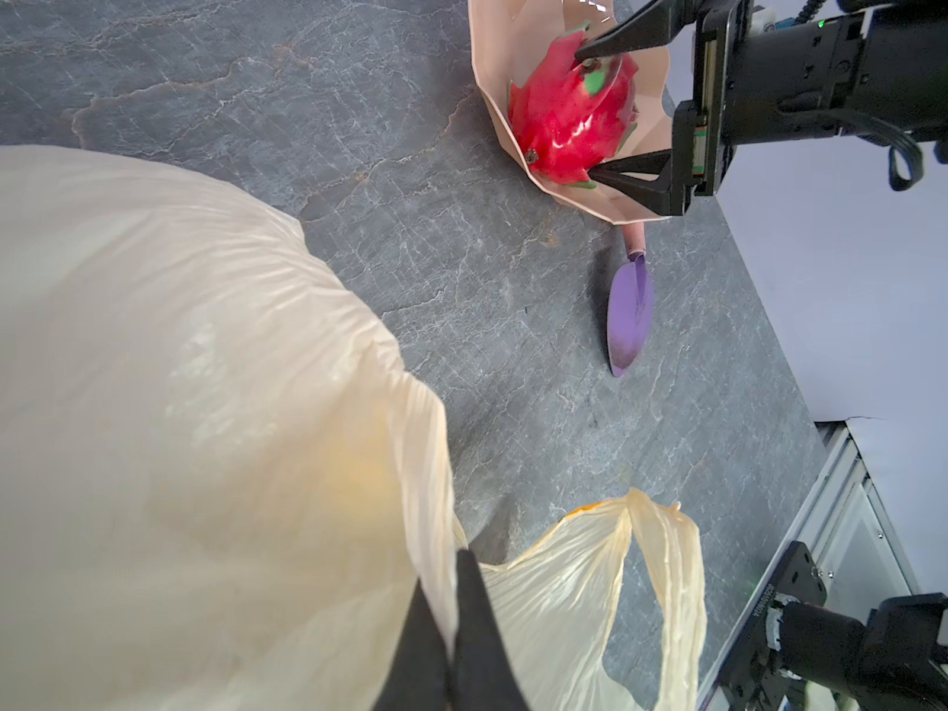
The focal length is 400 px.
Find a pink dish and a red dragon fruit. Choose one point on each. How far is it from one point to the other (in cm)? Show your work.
Pink dish: pixel (506, 37), depth: about 35.5 cm
Red dragon fruit: pixel (566, 123), depth: about 30.8 cm
Offset across the image: about 10.4 cm
Depth offset = 35.5 - 30.8 = 4.7 cm
Straight-line distance = sqrt(offset across the image^2 + depth offset^2) = sqrt(10.4^2 + 4.7^2) = 11.4 cm
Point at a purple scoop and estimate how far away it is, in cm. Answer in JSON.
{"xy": [630, 320], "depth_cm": 37.6}
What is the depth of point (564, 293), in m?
0.37
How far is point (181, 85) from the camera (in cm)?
25.7
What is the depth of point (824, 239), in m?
0.48
